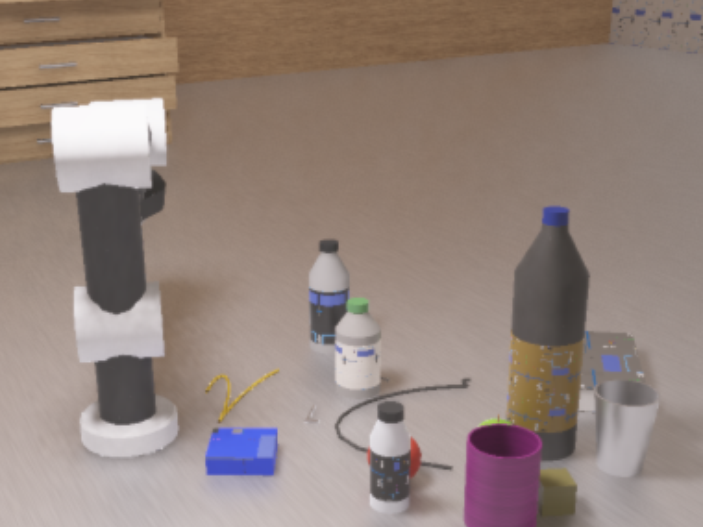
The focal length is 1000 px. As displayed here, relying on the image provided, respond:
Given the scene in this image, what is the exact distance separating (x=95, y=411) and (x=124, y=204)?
0.308 meters

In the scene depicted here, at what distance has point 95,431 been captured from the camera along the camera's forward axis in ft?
4.101

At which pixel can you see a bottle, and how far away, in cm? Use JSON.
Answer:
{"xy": [326, 296], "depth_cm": 153.9}

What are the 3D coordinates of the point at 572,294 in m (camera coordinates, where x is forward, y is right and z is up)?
(1.187, 0.257, -0.038)

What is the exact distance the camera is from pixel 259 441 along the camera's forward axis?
124.4 centimetres

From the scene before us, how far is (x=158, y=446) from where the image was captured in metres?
1.266

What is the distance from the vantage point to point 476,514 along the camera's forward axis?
1.092 metres

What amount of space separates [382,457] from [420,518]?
84 mm

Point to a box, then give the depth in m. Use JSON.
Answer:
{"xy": [241, 452], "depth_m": 1.217}

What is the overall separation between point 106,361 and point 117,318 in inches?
2.57

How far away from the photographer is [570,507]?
1.136 m

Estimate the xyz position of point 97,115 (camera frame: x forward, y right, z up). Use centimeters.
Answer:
(112.6, -28.9, 16.7)

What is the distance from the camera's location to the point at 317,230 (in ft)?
7.261

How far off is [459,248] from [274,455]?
3.094 ft

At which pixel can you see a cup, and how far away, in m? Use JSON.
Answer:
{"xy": [624, 424], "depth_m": 1.189}

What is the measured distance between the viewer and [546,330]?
1.199 metres

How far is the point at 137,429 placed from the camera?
1.252 m
